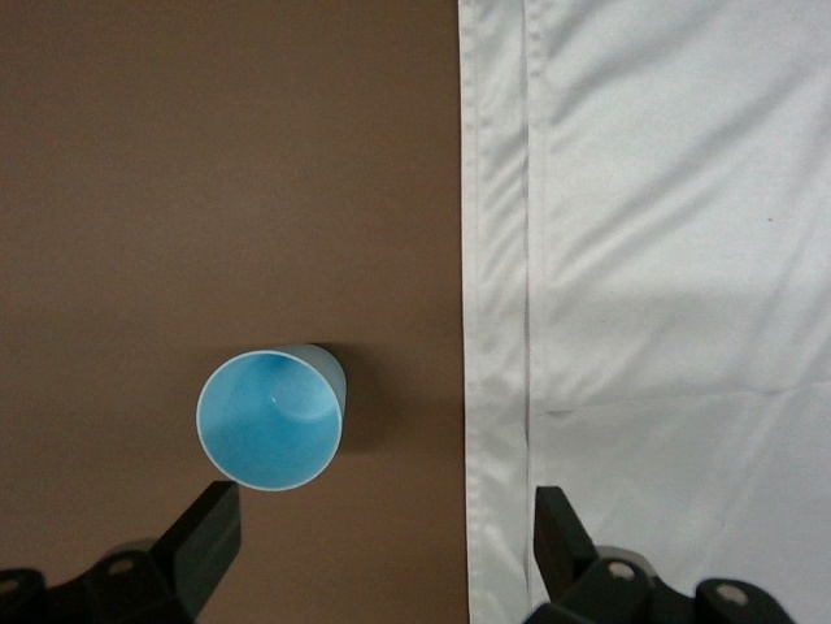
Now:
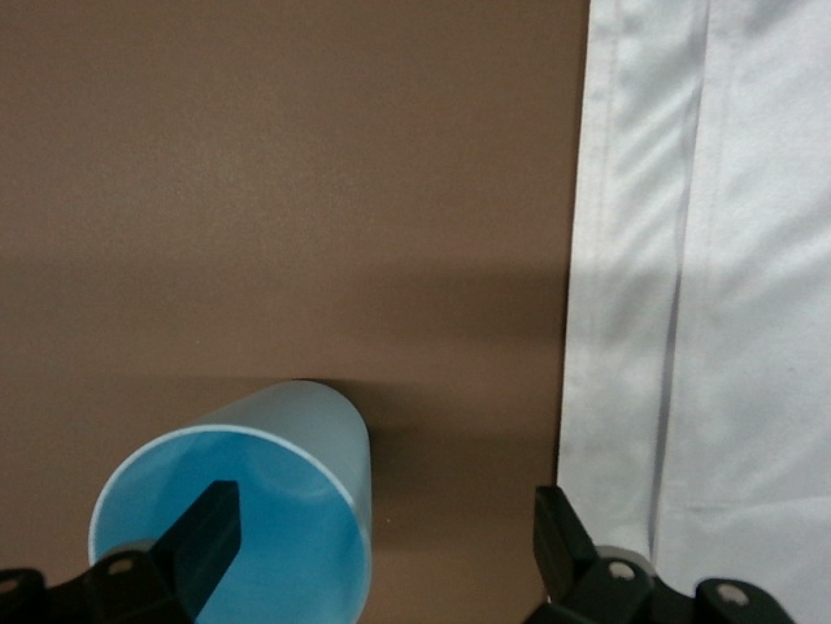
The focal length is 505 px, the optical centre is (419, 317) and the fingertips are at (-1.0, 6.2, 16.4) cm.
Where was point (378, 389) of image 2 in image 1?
[350, 348]
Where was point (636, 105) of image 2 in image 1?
[492, 168]
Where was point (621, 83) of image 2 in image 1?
[482, 156]
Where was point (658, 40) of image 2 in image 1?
[503, 130]
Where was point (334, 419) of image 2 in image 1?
[322, 359]
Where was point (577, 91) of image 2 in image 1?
[458, 160]
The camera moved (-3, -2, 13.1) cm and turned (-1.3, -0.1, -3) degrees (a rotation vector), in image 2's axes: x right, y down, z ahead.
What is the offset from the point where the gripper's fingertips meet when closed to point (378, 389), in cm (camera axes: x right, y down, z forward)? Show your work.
Same point in image 1: (350, 348)
Lens distortion: small
With the camera's turn undone = (350, 348) rotated by (1.3, 0.1, 3) degrees = (350, 333)
Parallax in y = 333 - 389 = -56 px
Pixels from centre = 333 - 317 = 16 px
Depth = (focal length · move down - pixels from centre · move ahead) / parallax = (505 · (-2) - 16 · 13.1) / (-56) = (-1010 - 209.6) / (-56) = -1219.6 / (-56) = 21.8 cm
Right of the camera = (x - centre x) · depth / focal length = (378 - 419) · 21.8 / 505 = -1.8 cm
Down from the camera = (y - centre y) · depth / focal length = (389 - 317) · 21.8 / 505 = 3.1 cm
Offset = (right, down, depth) - fingertips = (-1.8, 3.1, 21.8) - (-1.0, 6.2, 16.4) = (-0.8, -3.1, 5.4) cm
Would closing now pinch that exact spot? no
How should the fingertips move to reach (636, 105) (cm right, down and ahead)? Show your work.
Same point in image 1: (492, 168)
Lens distortion: small
With the camera's turn undone = (492, 168) rotated by (1.3, 0.1, 3) degrees = (501, 160)
Parallax in x = 501 - 636 = -135 px
Pixels from centre = 501 - 419 = 82 px
Depth = (focal length · move right - pixels from centre · move ahead) / parallax = (505 · (-3) - 82 · 13.1) / (-135) = (-1515 - 1074.2) / (-135) = -2589.2 / (-135) = 19.2 cm
Right of the camera ≈ 8.4 cm
Down from the camera ≈ -8.1 cm
Offset = (right, down, depth) - fingertips = (8.4, -8.1, 19.2) - (-1.0, 6.2, 16.4) = (9.4, -14.3, 2.8) cm
Would closing now pinch that exact spot? no
